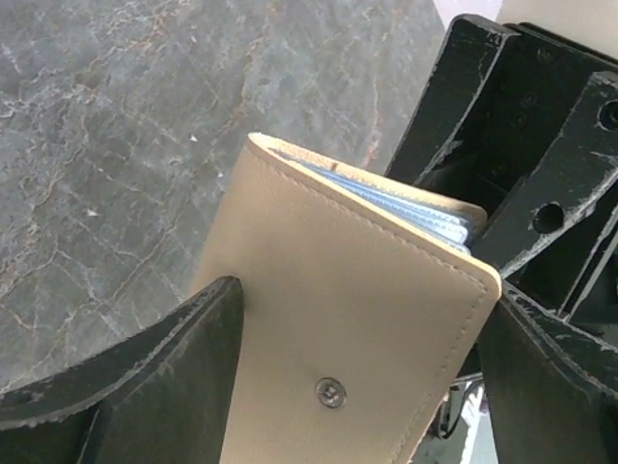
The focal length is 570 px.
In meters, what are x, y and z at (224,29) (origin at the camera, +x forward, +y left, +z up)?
(0.330, 0.048, 0.118)

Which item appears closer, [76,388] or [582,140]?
[76,388]

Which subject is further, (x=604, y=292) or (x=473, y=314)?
(x=604, y=292)

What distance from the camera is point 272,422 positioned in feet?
0.47

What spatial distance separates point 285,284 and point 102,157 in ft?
0.50

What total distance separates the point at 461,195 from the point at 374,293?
3.00 inches

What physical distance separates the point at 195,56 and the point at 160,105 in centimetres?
4.2

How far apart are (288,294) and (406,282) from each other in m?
0.03

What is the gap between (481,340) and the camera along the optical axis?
0.13m

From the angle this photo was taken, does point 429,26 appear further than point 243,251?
Yes

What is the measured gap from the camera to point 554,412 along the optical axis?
0.274 ft

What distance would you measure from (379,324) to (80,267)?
0.16m

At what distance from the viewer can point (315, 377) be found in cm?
13.8

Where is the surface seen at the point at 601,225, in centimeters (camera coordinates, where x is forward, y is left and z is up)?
(16.1, -8.8, 0.2)

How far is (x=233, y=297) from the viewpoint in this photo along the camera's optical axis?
5.45 inches

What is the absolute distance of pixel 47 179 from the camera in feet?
0.78

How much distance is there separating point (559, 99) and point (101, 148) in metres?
0.19

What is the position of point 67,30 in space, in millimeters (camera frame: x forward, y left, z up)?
(254, 105, 88)

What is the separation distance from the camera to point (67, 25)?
0.835ft

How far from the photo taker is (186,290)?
0.28 meters

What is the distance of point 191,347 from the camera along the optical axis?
10.7 cm

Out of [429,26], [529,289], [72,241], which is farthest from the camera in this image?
[429,26]

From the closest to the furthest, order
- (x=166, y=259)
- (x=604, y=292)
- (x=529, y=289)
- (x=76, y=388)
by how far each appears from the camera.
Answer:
(x=76, y=388), (x=529, y=289), (x=166, y=259), (x=604, y=292)
